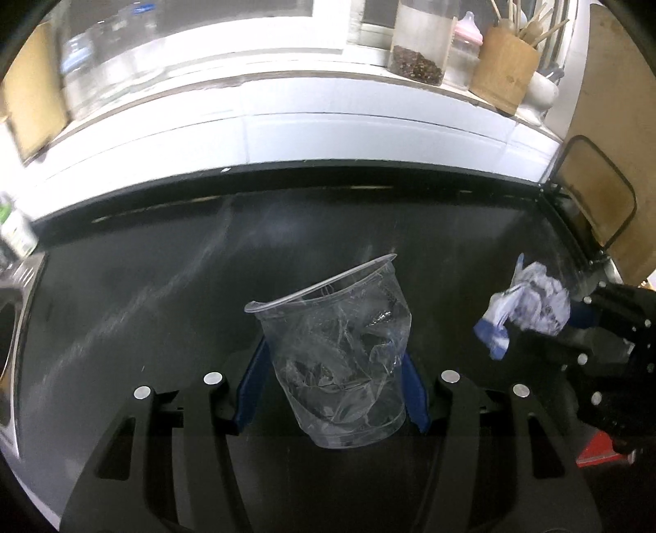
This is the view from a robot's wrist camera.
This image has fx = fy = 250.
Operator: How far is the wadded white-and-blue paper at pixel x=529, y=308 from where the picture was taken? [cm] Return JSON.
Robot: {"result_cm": 11.8}
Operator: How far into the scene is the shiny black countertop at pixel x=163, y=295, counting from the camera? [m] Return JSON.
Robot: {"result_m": 0.239}
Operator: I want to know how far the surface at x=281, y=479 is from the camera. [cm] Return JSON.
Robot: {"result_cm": 15.5}
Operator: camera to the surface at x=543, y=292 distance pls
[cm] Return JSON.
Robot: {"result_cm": 11.5}
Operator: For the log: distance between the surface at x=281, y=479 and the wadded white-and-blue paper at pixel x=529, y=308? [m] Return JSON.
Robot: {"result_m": 0.228}
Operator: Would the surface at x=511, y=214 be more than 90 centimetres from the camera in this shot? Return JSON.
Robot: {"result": false}
